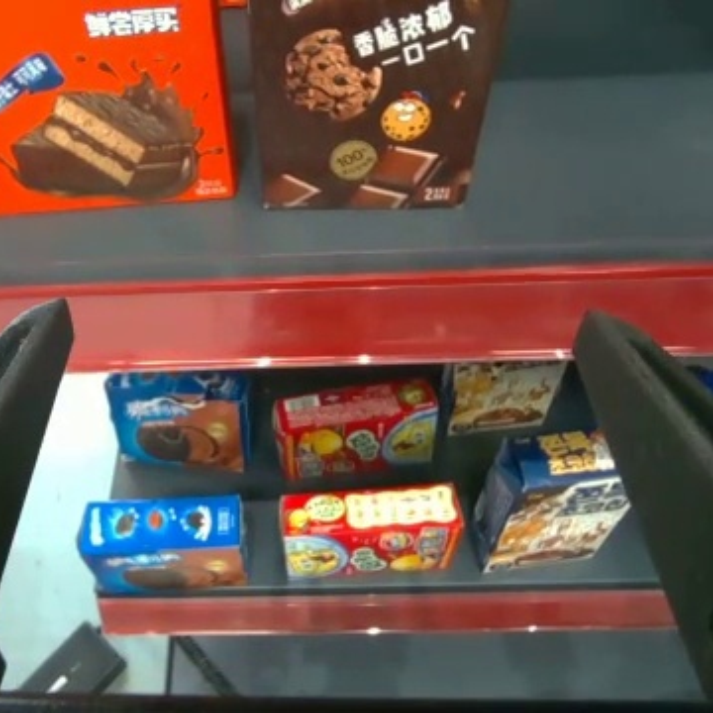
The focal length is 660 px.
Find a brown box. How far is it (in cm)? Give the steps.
Position in the image: (375, 68)
Opposite edges: (258, 104), (486, 104)
Size in pixels = 486 - 258 = 228 px
Real size: about 8.3 cm
Depth = focal length * real size / size in pixels = 660 * 8.3 / 228 = 24.0 cm
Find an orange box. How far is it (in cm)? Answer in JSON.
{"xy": [4, 107], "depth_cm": 25.7}
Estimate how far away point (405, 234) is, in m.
0.269
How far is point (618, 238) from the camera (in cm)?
26.4
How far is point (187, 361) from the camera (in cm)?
28.0
